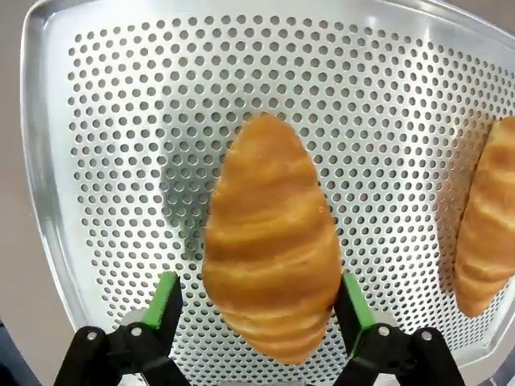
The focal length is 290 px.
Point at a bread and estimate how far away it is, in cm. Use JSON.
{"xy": [272, 265], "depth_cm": 11.7}
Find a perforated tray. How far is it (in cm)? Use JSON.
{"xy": [140, 90], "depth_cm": 13.2}
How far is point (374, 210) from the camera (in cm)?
15.9
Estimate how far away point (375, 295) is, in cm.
18.0
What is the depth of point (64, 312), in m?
0.175
